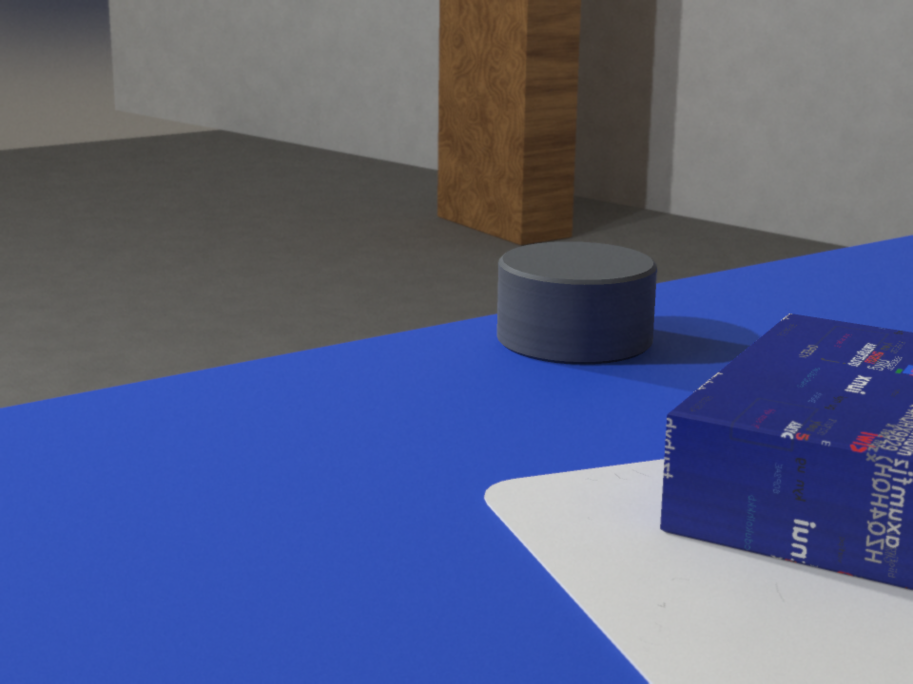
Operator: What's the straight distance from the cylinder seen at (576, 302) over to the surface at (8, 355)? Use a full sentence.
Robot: The vector from the cylinder seen at (576, 302) to the surface at (8, 355) has a length of 243 cm.
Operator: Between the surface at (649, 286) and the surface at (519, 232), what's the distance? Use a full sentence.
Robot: Measured point to point, the surface at (649, 286) and the surface at (519, 232) are 310 cm apart.
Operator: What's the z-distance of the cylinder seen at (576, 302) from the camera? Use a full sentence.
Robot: From the look of it, the cylinder seen at (576, 302) is 41 cm from the camera.
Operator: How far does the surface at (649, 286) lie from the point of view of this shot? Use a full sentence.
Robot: From the look of it, the surface at (649, 286) is 42 cm from the camera.
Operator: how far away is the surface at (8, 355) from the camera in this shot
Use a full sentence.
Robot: From where the picture was taken, the surface at (8, 355) is about 268 cm away.
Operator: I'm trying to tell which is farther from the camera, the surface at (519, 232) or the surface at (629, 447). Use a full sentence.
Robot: In terms of distance to the camera, between the surface at (519, 232) and the surface at (629, 447) the larger belongs to the surface at (519, 232).
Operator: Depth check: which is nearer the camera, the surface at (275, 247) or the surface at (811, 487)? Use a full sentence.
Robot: Looking at the surface at (275, 247) and the surface at (811, 487), the camera sits closer to the surface at (811, 487).
